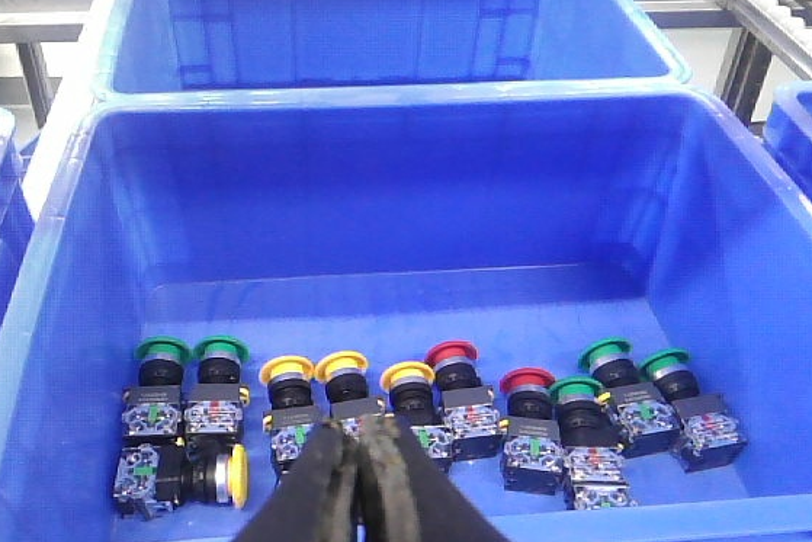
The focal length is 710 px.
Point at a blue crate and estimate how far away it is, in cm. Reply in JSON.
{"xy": [175, 38], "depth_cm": 74.6}
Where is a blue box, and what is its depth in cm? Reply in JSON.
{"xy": [543, 223], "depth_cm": 56.4}
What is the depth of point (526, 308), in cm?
56.6
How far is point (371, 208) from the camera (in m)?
0.537
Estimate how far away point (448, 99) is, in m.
0.481
